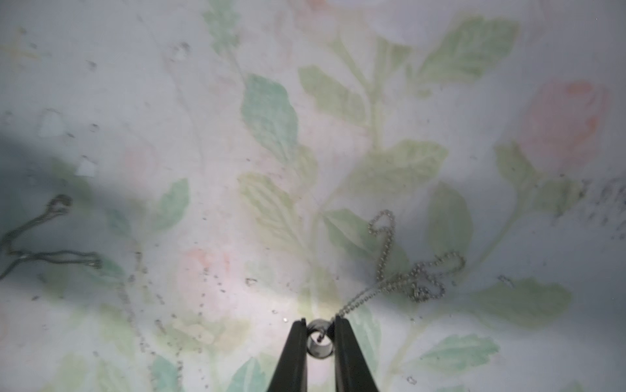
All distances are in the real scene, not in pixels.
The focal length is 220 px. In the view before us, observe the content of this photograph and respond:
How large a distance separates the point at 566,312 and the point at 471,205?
7.6cm

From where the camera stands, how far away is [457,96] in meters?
0.121

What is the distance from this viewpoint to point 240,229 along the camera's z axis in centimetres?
13.7

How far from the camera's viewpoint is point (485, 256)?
12.4 cm

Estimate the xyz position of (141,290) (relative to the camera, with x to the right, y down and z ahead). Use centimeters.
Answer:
(-11.6, 5.4, 14.6)

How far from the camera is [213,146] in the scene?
0.136 m

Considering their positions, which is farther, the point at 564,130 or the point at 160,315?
the point at 160,315

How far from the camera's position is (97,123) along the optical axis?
5.58 inches

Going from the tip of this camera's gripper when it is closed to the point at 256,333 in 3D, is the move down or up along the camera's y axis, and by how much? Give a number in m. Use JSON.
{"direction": "down", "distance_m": 0.027}

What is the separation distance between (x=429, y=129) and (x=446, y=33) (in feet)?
0.159

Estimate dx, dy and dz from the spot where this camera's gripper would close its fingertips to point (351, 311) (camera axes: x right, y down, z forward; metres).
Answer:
(0.021, 0.010, 0.038)

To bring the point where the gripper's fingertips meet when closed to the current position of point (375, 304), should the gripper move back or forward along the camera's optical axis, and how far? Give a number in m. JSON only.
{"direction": "forward", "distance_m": 0.036}

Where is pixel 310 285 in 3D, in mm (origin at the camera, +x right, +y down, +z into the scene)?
(-3, 47, 135)

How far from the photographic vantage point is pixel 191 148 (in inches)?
5.39

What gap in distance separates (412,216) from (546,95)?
3.60 inches

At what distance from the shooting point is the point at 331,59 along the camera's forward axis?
0.414 ft

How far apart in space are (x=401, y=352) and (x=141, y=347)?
170 mm

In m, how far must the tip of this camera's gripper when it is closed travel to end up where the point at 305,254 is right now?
0.045

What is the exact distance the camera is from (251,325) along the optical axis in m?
0.140

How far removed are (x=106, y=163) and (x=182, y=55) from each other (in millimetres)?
82

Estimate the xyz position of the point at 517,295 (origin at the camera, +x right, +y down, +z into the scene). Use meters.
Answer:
(0.114, 0.048, 0.124)

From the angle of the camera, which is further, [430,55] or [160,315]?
[160,315]

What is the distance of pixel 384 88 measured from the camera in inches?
4.90

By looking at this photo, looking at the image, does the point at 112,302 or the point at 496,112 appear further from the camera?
the point at 112,302

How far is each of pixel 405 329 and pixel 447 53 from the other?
0.148 meters
